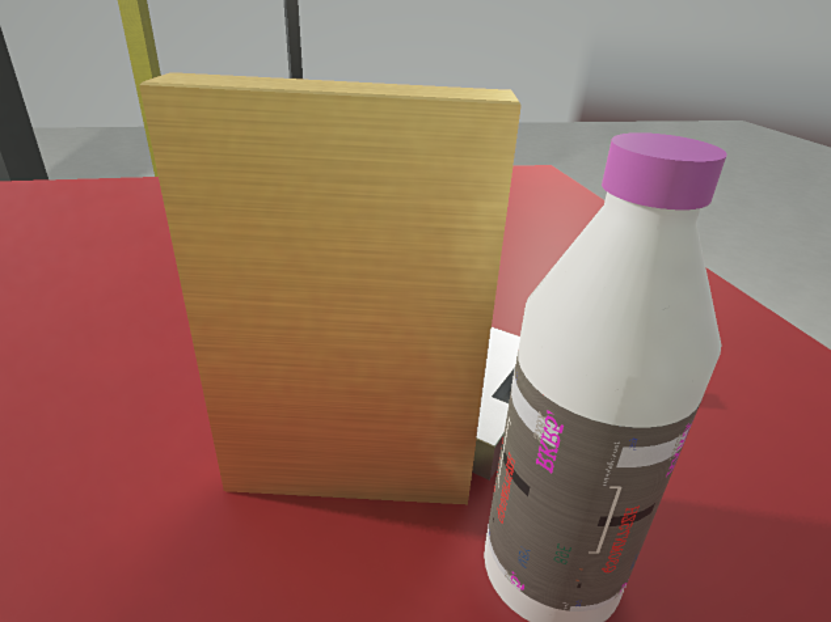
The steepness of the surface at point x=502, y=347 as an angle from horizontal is 0 degrees.
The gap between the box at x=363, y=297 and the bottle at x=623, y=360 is 16 mm.
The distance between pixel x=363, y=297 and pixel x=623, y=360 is 100 mm.
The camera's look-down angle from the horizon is 31 degrees.
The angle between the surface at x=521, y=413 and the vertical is 0 degrees.
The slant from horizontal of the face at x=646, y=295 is 64 degrees.
